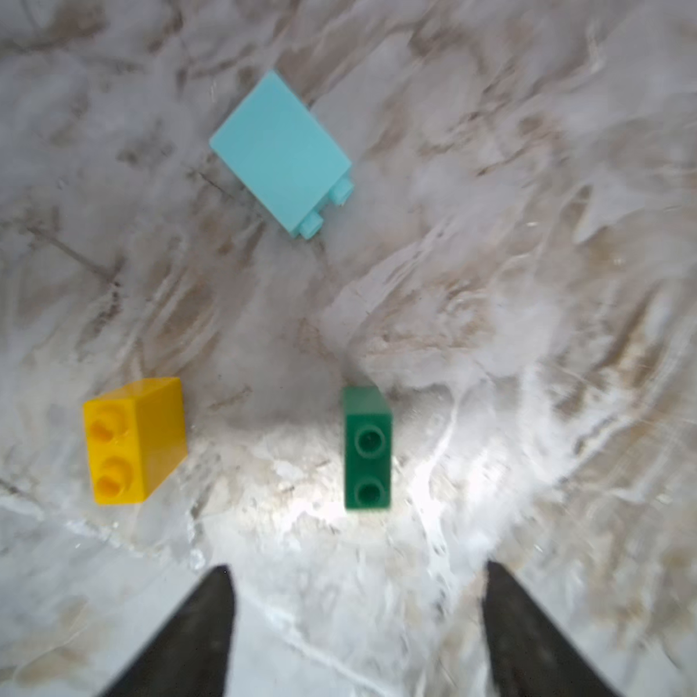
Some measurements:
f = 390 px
Would the gripper still be short of the yellow brick seen at <134, 441> after advancing 16mm in the direction it points? Return JSON. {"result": true}
Between the light blue brick seen at <278, 151> and the small dark green brick seen at <369, 450>, which sits closer to the tool tip? Return JSON. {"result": "small dark green brick"}
Which way and how far, horizontally and vertically, to line the fingers up with the yellow brick seen at <134, 441>, in millimeters? Roughly is fine. Return JSON. Positive means left and up. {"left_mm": 72, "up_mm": 11}
